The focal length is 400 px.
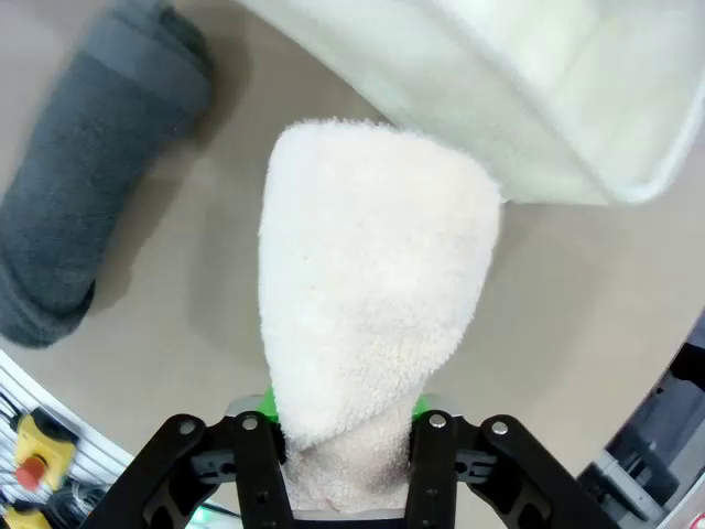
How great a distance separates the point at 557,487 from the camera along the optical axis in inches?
3.09

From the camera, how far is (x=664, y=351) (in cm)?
32.9

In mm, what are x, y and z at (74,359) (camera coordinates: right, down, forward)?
(-208, 65, 241)

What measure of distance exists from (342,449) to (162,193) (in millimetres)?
194

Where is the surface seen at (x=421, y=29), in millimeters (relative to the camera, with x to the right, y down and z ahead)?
(24, -87, 124)

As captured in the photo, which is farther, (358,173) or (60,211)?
(60,211)

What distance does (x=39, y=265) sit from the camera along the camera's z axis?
155 millimetres

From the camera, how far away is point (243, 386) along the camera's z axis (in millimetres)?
265

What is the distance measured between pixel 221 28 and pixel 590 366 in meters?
0.39

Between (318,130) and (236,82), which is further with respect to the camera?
(236,82)

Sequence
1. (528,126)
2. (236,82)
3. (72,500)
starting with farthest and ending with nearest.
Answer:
(72,500), (236,82), (528,126)

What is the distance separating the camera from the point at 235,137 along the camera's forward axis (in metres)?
0.23

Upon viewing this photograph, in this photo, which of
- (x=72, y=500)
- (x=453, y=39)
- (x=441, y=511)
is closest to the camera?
(x=441, y=511)

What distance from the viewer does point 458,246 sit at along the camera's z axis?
9.6 centimetres

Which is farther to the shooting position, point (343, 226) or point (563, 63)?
point (563, 63)

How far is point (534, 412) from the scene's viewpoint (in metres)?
0.31

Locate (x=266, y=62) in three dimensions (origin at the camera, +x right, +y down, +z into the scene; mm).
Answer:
(-53, -128, 216)

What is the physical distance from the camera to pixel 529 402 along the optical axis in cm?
30.7

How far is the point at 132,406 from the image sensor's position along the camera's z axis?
0.26 m

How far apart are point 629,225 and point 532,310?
11.9cm

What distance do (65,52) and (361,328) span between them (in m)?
0.27

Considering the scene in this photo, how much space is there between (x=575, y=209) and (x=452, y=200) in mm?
229

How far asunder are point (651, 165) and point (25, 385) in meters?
0.64
